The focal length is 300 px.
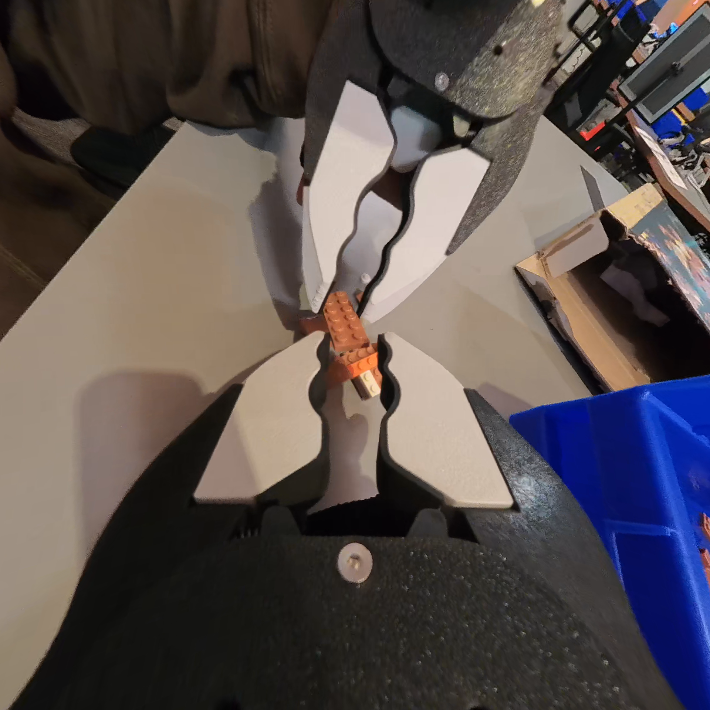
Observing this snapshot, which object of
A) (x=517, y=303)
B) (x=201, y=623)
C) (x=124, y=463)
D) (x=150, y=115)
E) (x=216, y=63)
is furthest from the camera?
(x=517, y=303)

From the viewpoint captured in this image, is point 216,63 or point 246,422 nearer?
point 246,422

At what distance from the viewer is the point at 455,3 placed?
10.6cm

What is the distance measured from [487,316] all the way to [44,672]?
12.16 inches

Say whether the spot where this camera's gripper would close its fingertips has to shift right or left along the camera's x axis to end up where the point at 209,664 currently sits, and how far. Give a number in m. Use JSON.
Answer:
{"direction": "left", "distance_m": 0.019}

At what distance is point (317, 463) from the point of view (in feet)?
0.233

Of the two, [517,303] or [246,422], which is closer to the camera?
[246,422]

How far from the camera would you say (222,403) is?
0.087 m

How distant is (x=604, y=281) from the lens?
43.8 centimetres

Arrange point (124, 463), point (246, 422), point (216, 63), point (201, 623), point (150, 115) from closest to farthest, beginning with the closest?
1. point (201, 623)
2. point (246, 422)
3. point (124, 463)
4. point (216, 63)
5. point (150, 115)

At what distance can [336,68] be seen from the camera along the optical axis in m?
0.114

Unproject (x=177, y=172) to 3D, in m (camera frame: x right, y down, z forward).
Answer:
(-0.115, -0.118, 0.192)

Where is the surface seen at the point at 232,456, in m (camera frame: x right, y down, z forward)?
(-0.029, 0.024, 0.072)

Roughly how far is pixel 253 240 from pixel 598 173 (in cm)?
81.3

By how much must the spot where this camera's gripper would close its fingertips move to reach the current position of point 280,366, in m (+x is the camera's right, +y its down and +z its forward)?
(-0.025, 0.013, -0.042)

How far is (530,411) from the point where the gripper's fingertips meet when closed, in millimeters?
135

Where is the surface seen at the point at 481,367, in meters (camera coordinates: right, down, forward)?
(0.109, 0.011, 0.256)

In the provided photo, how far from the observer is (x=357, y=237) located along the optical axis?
245 millimetres

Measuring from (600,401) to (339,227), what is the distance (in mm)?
163

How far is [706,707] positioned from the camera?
98 mm

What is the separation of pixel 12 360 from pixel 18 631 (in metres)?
0.100

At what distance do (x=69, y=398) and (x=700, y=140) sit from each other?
3256 millimetres

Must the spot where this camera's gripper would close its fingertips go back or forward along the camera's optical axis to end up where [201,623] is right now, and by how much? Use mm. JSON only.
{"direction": "back", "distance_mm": 101}

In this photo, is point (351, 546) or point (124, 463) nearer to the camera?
point (351, 546)

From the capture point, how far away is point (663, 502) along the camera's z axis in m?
0.124

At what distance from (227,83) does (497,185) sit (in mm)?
183

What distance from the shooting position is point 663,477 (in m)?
0.128
